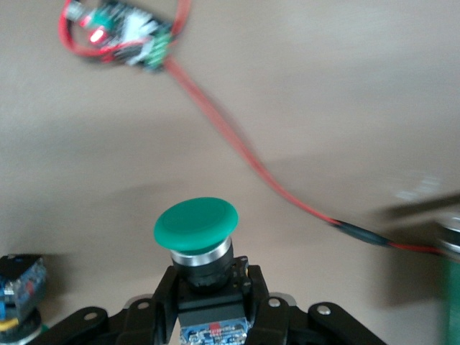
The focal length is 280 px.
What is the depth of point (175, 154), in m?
0.217
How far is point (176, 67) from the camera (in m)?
0.198
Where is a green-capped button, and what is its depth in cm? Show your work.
Pixel: (198, 223)
Edges: (154, 236), (236, 213)
Span in the image = √((236 − 154)² + (236 − 213)²) = 85 px
Actual span ≈ 4.1 cm
Distance from the camera = focal length × actual span ÷ span in the image = 280 × 4.1 ÷ 85 = 13.5 cm
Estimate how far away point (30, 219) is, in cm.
22.2
